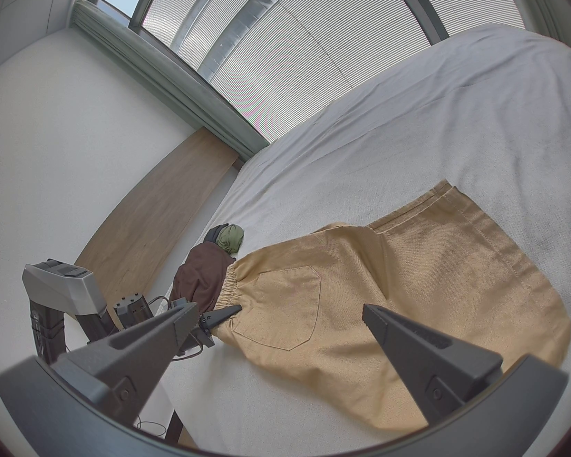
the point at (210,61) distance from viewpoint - 909 mm.
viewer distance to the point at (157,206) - 878 mm.
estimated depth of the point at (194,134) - 1153 mm.
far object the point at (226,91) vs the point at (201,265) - The point at (226,91).
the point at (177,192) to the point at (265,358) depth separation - 783 mm.
